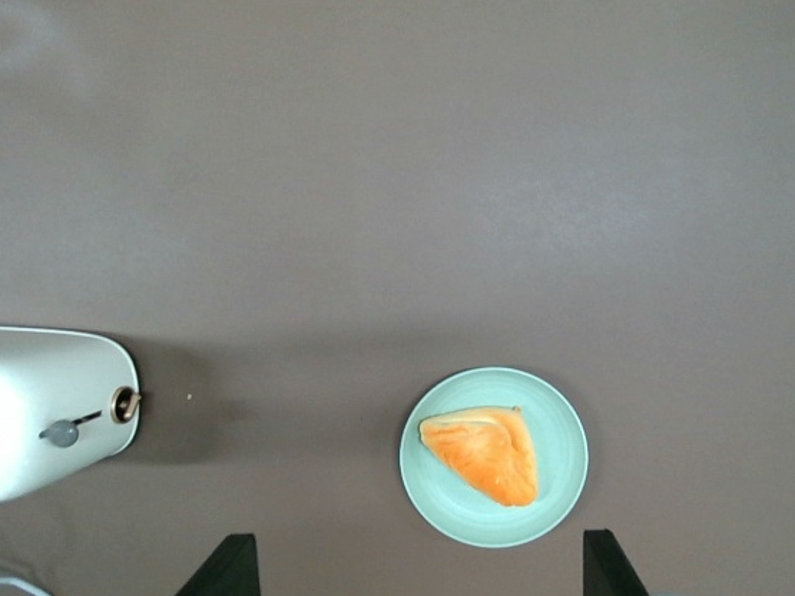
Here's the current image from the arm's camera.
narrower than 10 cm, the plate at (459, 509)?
No.
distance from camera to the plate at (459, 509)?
Close to 60.5 cm.
